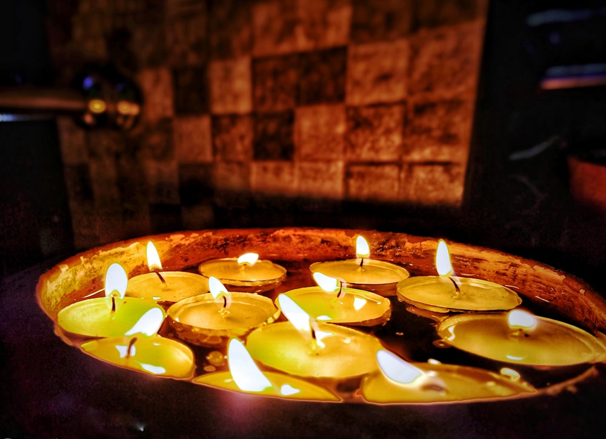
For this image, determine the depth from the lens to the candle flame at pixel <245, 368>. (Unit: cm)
Approximately 10.6 centimetres.
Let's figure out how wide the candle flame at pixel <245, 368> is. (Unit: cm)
Approximately 0.6 centimetres.
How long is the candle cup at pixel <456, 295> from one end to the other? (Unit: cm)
Approximately 4.1 centimetres.
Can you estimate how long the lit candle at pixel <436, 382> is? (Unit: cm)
Approximately 3.8 centimetres.
